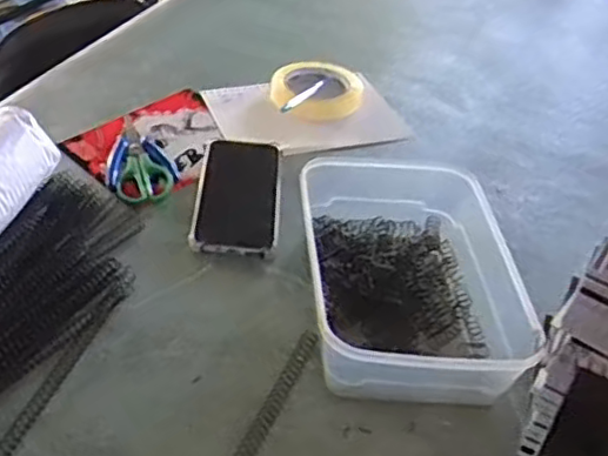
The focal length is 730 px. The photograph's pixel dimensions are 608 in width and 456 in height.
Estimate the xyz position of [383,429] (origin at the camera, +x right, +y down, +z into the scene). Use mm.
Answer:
(55, 146, 563)

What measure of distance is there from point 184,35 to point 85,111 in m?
0.222

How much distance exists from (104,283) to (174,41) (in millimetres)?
490

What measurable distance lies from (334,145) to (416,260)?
21.2 cm

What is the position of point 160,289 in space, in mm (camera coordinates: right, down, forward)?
(-124, 54, 626)

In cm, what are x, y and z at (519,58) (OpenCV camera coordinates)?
(28.7, -23.3, 106.0)

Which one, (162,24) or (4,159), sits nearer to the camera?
(4,159)

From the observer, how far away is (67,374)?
0.548 meters

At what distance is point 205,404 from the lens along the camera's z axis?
0.557m

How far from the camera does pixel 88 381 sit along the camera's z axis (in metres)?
0.548

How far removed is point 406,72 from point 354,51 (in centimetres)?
9.0

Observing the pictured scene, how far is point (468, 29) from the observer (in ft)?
3.733

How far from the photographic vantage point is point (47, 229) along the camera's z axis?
62.3cm

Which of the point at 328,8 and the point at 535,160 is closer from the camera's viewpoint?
the point at 535,160

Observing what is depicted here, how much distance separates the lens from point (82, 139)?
785 millimetres

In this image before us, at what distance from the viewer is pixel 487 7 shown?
1.182m

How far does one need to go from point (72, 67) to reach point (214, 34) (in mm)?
212

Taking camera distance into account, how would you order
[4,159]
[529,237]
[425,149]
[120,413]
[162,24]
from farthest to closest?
1. [162,24]
2. [425,149]
3. [529,237]
4. [4,159]
5. [120,413]

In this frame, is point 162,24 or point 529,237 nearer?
point 529,237

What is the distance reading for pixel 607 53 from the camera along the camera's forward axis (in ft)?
3.726

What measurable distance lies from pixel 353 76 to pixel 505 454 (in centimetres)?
51.1

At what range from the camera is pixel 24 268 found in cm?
59.4

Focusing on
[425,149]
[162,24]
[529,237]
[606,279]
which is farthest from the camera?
[162,24]
